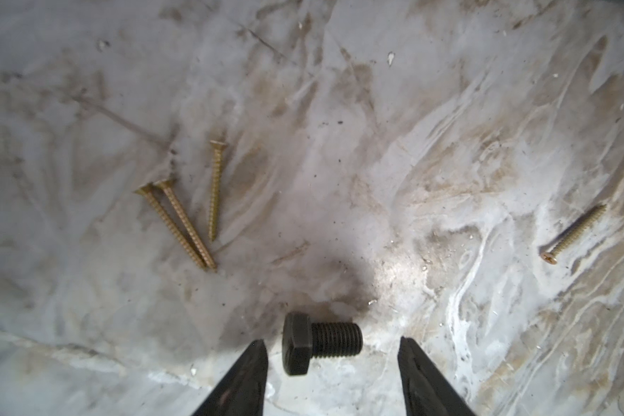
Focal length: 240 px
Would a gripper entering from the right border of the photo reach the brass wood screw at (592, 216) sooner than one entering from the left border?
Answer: yes
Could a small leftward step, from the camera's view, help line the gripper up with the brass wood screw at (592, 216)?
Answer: no
